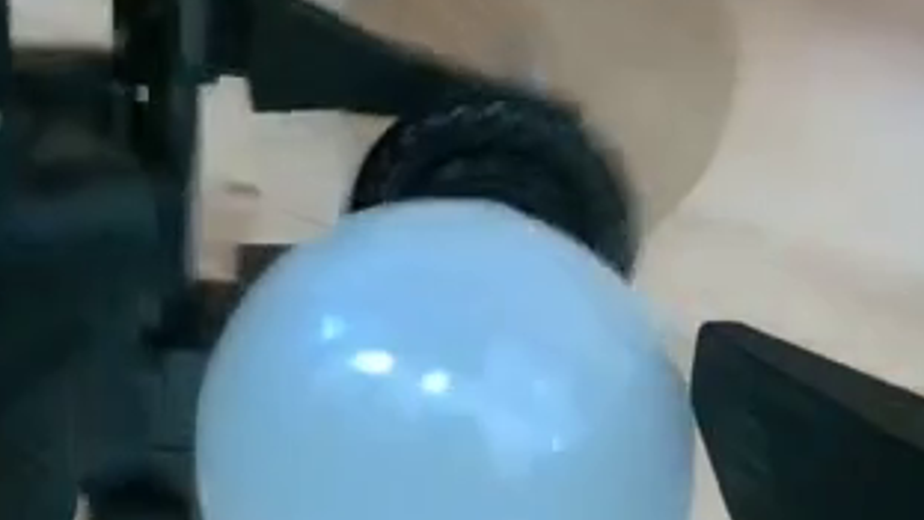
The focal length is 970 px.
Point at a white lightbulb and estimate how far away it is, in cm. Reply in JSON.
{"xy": [447, 450], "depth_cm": 9.4}
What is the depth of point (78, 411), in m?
0.102
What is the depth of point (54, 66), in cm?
16.8
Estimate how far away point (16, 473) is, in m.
0.085
